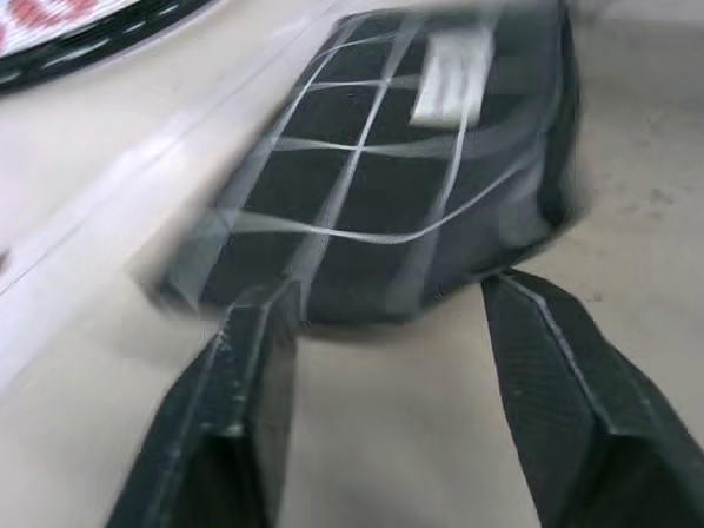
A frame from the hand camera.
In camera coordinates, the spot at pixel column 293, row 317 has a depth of 0.086 m.
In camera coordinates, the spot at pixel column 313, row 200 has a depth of 0.150 m.
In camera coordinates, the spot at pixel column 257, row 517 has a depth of 0.066 m.
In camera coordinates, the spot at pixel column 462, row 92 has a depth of 0.164 m.
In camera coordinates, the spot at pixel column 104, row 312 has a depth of 0.162 m.
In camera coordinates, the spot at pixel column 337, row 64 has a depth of 0.202 m.
